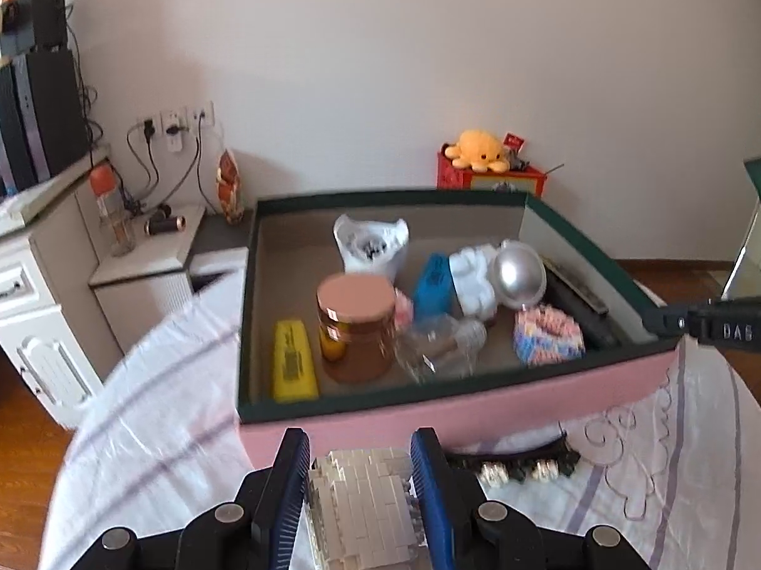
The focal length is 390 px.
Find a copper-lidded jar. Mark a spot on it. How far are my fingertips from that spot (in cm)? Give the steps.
Where the fingertips would meet: pixel (355, 440), depth ≈ 13.1 cm
Copper-lidded jar: pixel (356, 305), depth ≈ 21.3 cm
Forward = object depth - fingertip depth = 21.3 - 13.1 = 8.2 cm
Right of the fingertips ≈ 0.0 cm
Down from the fingertips ≈ -5.4 cm
Straight-line distance = sqrt(forward^2 + right^2 + down^2) = sqrt(8.2^2 + 0.0^2 + (-5.4)^2) = 9.8 cm
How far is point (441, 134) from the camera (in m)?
1.175
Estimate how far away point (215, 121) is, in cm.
101.0
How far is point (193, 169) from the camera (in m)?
1.091
